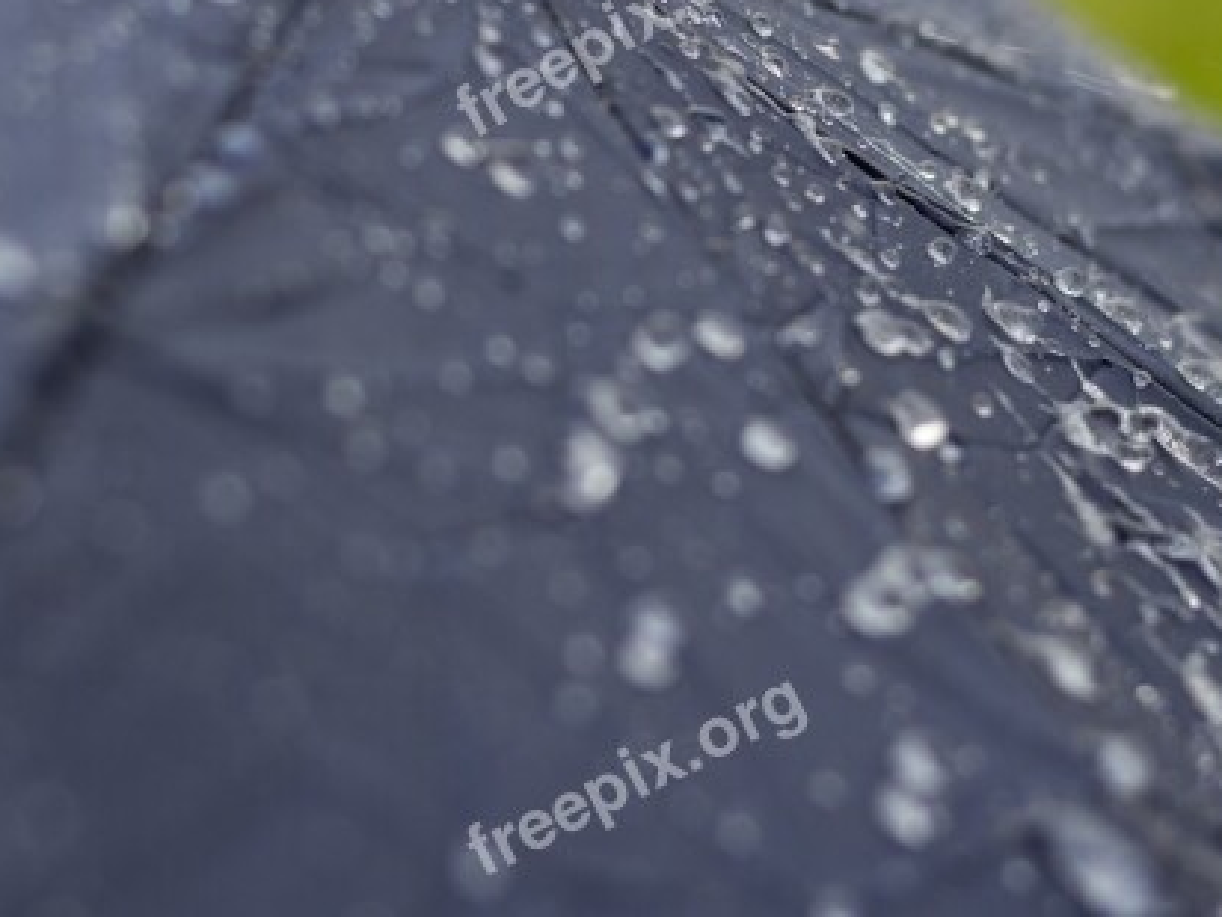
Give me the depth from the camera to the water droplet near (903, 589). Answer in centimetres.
~34.1cm
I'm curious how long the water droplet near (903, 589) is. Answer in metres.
~0.011m
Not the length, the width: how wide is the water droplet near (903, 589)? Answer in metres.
~0.007m
